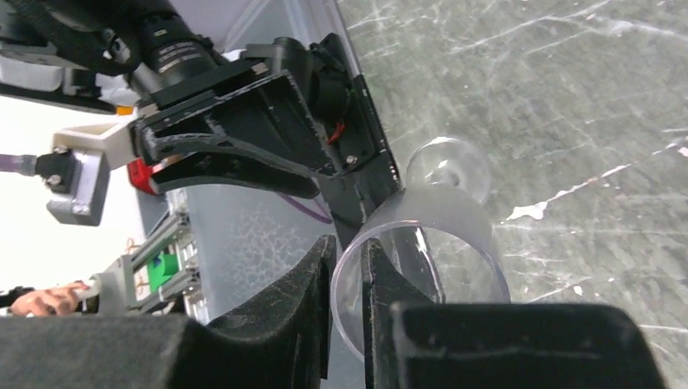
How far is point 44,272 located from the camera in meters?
2.156

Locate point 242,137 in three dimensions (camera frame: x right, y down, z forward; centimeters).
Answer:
(-6.3, -3.6, 26.0)

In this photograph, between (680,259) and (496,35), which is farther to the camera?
(496,35)

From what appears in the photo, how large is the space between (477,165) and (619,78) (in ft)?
0.489

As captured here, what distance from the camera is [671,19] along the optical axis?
31.5 centimetres

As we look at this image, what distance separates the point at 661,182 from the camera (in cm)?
31.5

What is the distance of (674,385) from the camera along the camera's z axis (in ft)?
0.997

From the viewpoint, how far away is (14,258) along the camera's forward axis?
213.6cm

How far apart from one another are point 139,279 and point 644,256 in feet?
3.334

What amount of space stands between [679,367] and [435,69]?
36.1 centimetres

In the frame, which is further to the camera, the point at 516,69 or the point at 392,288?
the point at 516,69

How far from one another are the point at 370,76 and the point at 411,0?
0.344ft

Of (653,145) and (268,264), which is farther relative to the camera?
(268,264)

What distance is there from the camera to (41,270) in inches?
84.75

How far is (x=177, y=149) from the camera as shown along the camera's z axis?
0.245 metres

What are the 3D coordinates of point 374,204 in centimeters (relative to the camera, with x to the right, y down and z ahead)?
(3.9, 1.2, 51.8)

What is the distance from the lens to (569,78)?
36.7 cm

